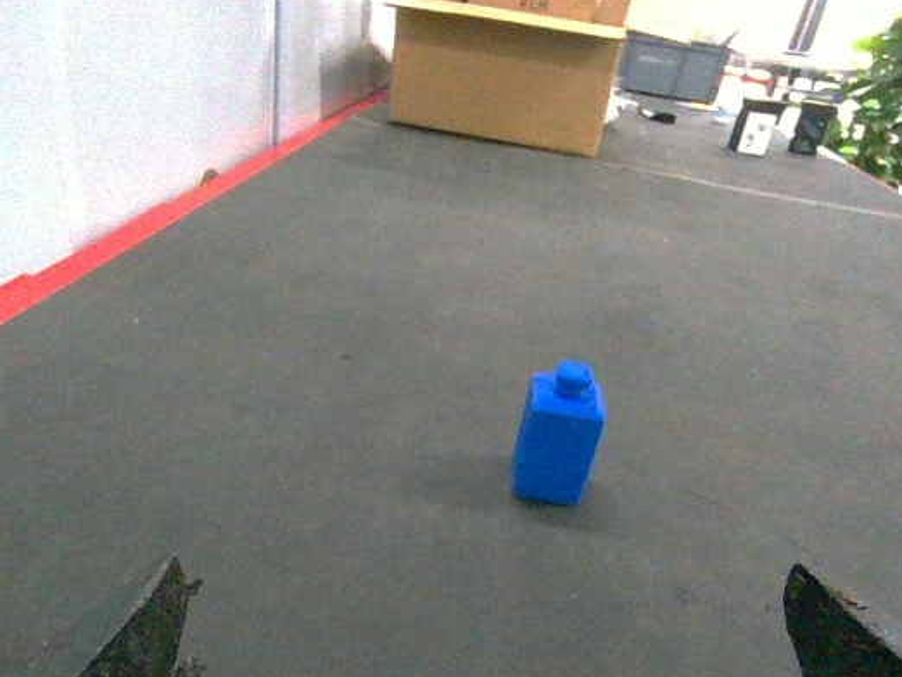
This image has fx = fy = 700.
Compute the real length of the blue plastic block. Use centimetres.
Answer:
9.4 centimeters
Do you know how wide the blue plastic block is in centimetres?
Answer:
5.0 centimeters
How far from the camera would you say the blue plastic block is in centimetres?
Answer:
42.5 centimeters
